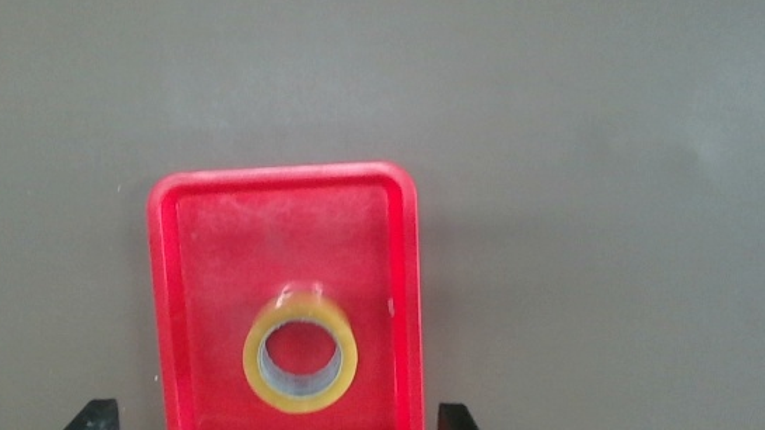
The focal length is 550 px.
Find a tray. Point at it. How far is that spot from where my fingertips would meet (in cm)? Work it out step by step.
Where the fingertips would meet: pixel (283, 416), depth ≈ 16.4 cm
Tray: pixel (204, 243), depth ≈ 56.5 cm
Forward = object depth − fingertip depth = 56.5 − 16.4 = 40.1 cm
Right of the fingertips ≈ -10.9 cm
Down from the fingertips ≈ -3.4 cm
Total distance = √(forward² + right² + down²) = √(40.1² + (-10.9)² + (-3.4)²) = 41.7 cm
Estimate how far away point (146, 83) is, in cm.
54.7
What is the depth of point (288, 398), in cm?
53.6
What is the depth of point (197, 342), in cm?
57.7
